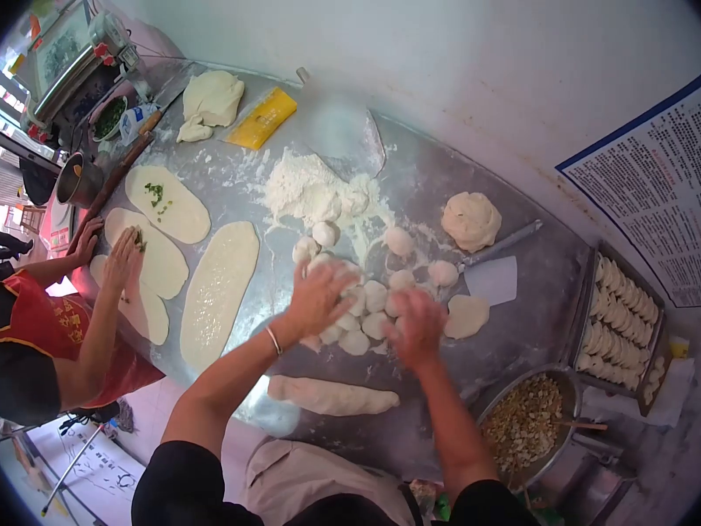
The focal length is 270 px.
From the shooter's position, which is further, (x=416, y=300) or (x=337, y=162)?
(x=337, y=162)

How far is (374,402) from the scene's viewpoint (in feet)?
1.616

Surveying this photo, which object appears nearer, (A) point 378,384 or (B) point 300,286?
(B) point 300,286

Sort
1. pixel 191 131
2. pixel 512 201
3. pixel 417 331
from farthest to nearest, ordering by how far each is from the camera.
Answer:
pixel 512 201 > pixel 191 131 > pixel 417 331

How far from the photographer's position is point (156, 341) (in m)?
0.488

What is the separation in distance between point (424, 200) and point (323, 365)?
0.406 m

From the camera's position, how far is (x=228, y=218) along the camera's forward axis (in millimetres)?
531

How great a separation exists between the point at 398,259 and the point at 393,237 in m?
0.048

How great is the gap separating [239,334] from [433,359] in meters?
0.387

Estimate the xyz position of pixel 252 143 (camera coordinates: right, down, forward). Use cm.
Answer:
(-21.7, -26.0, 52.7)

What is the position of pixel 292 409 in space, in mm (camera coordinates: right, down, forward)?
(-127, 318, 517)

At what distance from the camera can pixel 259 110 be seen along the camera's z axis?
1.756 feet

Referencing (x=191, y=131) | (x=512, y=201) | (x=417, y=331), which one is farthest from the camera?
(x=512, y=201)

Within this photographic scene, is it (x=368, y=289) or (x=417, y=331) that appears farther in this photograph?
(x=368, y=289)

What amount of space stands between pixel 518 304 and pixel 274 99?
2.520 ft

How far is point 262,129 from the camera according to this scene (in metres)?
0.528

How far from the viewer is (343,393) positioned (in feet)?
1.590

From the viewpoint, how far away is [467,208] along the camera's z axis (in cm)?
51.1

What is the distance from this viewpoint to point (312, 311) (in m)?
0.443

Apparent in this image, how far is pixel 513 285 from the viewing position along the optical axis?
56.5 cm

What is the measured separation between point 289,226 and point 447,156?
39.1 centimetres

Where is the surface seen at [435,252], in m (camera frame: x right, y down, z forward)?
(0.181, -0.022, 0.559)

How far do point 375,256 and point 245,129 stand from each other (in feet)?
1.339
